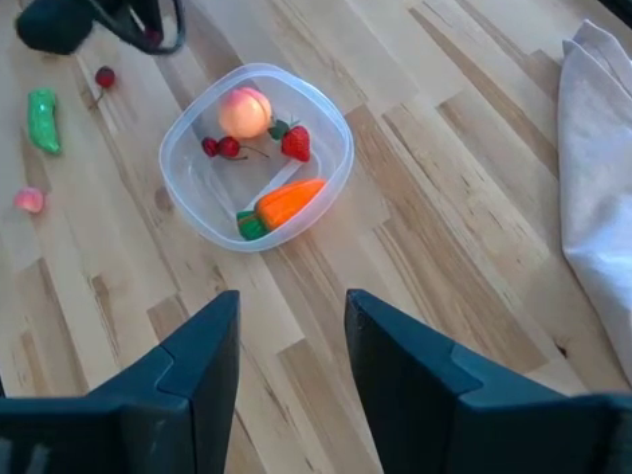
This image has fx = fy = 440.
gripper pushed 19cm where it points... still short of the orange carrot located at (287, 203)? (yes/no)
yes

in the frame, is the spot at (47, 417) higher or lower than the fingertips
lower

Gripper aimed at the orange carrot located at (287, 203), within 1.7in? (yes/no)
no

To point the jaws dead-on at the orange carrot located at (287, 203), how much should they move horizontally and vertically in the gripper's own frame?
right by 2.0cm, down by 6.3cm

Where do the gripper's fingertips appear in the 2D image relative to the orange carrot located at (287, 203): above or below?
below

